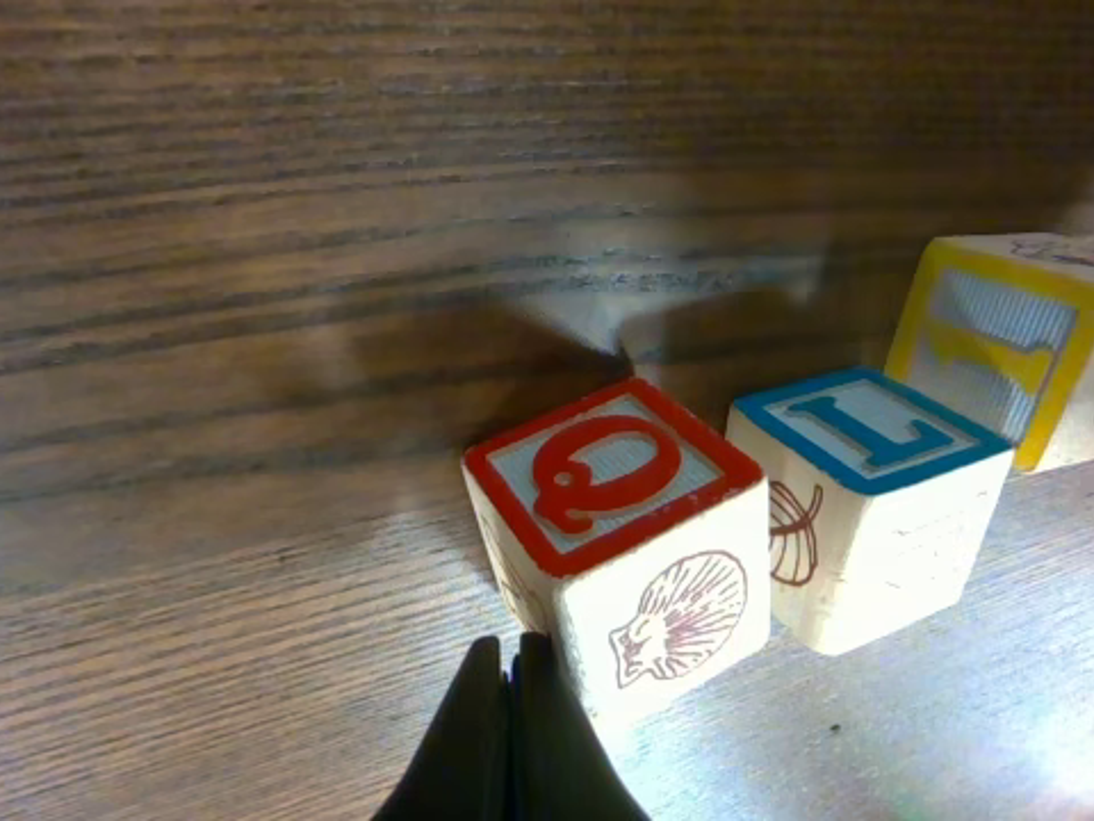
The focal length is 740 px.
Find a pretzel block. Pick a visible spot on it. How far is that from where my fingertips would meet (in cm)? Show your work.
Where the fingertips would meet: at (510, 674), depth ≈ 9.5 cm
Pretzel block: at (618, 498), depth ≈ 9.0 cm
Ahead = object depth − fingertip depth = 9.0 − 9.5 = -0.5 cm
Right of the fingertips ≈ 1.3 cm
Down from the fingertips ≈ -2.3 cm
Distance = √(ahead² + right² + down²) = √((-0.5)² + 1.3² + (-2.3)²) = 2.7 cm
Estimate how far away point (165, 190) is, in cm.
7.5
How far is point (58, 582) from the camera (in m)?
0.09
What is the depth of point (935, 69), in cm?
10.9
